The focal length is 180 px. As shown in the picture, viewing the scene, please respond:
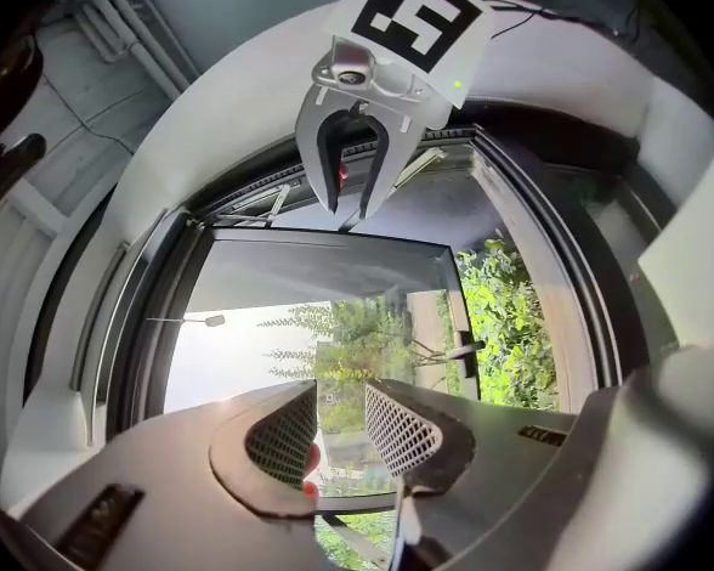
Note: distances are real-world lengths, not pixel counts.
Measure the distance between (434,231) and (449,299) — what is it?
0.852 ft

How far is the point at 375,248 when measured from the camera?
0.56 metres

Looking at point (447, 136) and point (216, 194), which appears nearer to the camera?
point (447, 136)

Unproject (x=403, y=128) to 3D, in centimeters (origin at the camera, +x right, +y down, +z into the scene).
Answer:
(3.7, -11.8, 11.3)

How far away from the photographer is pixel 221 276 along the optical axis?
0.45 meters

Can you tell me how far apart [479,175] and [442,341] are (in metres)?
0.43

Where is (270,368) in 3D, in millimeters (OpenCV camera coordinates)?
(-194, 188, 366)

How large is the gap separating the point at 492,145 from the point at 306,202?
43.0cm

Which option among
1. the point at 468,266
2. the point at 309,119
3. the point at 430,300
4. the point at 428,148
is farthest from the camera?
the point at 468,266

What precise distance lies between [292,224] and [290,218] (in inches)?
0.82

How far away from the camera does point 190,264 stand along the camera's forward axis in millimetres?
402

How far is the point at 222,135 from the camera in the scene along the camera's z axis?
292 mm

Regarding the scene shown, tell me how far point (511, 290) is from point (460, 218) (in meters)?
0.30

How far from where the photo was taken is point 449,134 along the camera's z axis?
10.94 inches

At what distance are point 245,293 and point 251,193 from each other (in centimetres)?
25.5

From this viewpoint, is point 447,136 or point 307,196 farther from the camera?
point 307,196

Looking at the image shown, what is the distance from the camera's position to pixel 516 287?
0.42 meters

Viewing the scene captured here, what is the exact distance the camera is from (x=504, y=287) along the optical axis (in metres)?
0.46

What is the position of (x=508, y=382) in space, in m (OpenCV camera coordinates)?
(0.436, 0.273, 0.409)

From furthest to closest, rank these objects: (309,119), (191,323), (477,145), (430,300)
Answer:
(430,300) → (191,323) → (477,145) → (309,119)

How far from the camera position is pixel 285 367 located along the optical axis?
1.233ft

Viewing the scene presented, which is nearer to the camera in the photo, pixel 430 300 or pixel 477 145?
pixel 477 145

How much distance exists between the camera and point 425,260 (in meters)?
0.61
